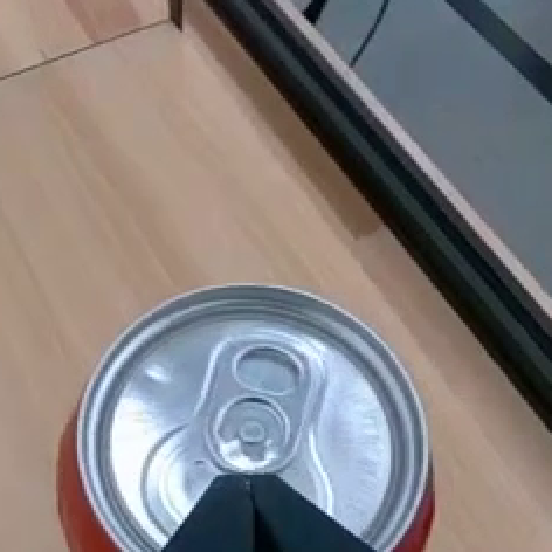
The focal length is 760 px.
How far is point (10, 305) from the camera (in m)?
0.27
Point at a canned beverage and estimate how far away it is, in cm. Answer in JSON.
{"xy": [249, 384], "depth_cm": 13.1}
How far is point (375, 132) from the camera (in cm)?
34.9
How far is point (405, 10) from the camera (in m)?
1.70
